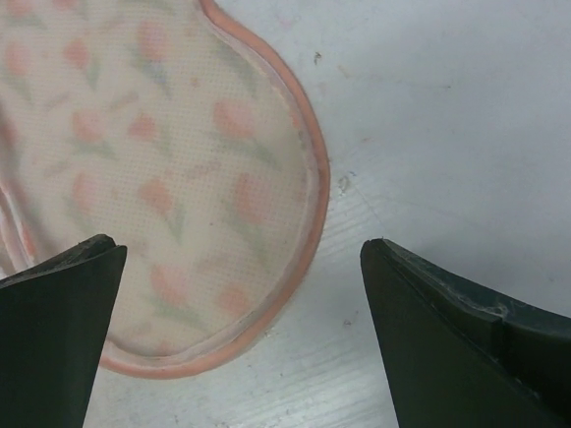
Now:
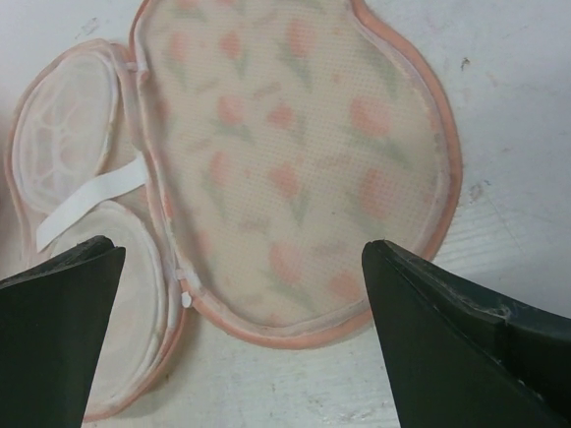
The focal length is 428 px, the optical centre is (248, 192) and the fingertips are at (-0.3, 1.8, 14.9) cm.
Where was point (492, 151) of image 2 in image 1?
[353, 142]
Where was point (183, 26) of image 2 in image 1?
[18, 35]
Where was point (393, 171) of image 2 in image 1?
[264, 173]
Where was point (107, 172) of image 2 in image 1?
out of view
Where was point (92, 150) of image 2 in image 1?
out of view
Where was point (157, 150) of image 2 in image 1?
[7, 179]
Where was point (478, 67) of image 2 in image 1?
[329, 61]
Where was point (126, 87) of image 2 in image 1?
out of view
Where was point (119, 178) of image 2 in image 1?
out of view
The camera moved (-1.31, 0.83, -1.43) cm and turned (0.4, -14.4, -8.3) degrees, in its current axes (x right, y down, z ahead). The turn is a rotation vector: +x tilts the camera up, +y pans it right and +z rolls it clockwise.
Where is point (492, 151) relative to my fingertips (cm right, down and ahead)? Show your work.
In image 1: (353, 142)
Lens distortion: small
With the camera's turn undone = (353, 142) rotated by (-0.4, 14.4, 8.3) degrees = (484, 166)
Disparity in y = 166 - 151 = 15 px
Pixels from centre = 166 - 192 = -26 px
Depth = (focal length * move down - pixels from centre * move ahead) / disparity = (428 * 0.83 - (-26) * (-1.43)) / 15 = (355.24 - 37.18) / 15 = 318.06 / 15 = 21.2 cm
Right of the camera = (x - centre x) * depth / focal length = (492 - 248) * 21.2 / 428 = 12.1 cm
Down from the camera = (y - centre y) * depth / focal length = (151 - 192) * 21.2 / 428 = -2.0 cm
From the fingertips = (right, down, depth) - fingertips = (12.1, -2.0, 21.2) - (-0.3, 1.8, 14.9) = (12.4, -3.8, 6.3) cm
Between the fingers? no
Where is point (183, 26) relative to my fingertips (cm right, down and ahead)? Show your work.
In image 1: (18, 35)
Lens distortion: small, but the shift is too small to rely on once the turn is undone
Depth ~ 35.0 cm
Right of the camera = (x - centre x) * depth / focal length = (183 - 248) * 35.0 / 428 = -5.3 cm
Down from the camera = (y - centre y) * depth / focal length = (26 - 192) * 35.0 / 428 = -13.6 cm
From the fingertips = (right, down, depth) - fingertips = (-5.3, -13.6, 35.0) - (-0.3, 1.8, 14.9) = (-5.0, -15.4, 20.1) cm
Between the fingers? no
